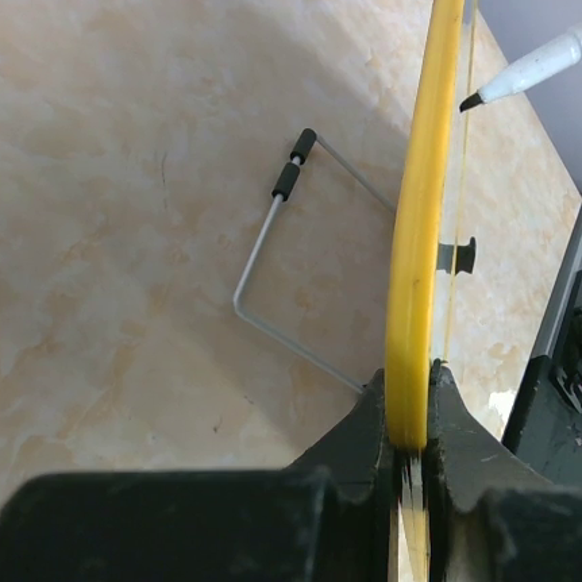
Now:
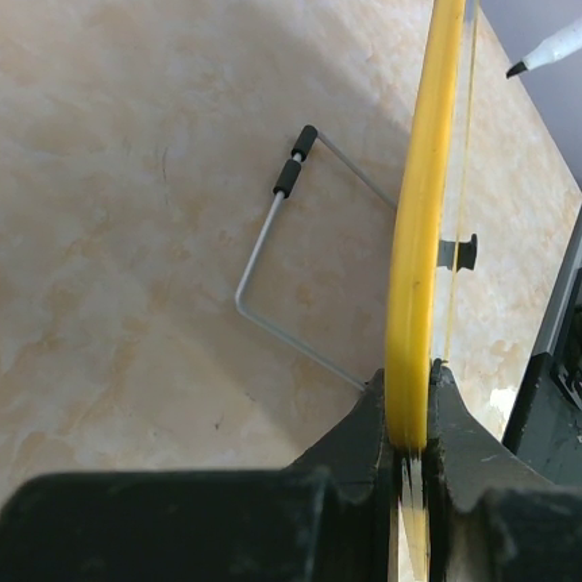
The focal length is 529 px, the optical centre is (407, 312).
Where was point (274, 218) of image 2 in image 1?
[273, 221]
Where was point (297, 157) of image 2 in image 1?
[296, 160]
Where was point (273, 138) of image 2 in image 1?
[272, 142]
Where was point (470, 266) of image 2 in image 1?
[469, 269]
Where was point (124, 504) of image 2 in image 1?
on the gripper
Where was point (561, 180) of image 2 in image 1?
[560, 183]
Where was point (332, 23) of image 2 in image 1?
[331, 27]
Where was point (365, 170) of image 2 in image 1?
[363, 174]
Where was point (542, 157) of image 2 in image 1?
[540, 160]
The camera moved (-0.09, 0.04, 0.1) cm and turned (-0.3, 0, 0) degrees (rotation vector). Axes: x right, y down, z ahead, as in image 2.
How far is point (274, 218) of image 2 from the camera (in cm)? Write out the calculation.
Same point in image 1: (273, 221)
Lens distortion: small
Corrected for the turn = (273, 221) rotated by (0.3, 0, 0) degrees = (273, 218)
Disparity in x = 273 - 274 = -1 px, too small to triangulate
Estimated depth ≈ 31.3 cm
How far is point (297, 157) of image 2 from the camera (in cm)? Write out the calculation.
Same point in image 1: (296, 160)
Lens distortion: small
Corrected for the turn = (296, 160) rotated by (0.3, 0, 0) degrees = (296, 157)
Disparity in x = 296 - 297 = -1 px, too small to triangulate
Estimated depth ≈ 33.6 cm
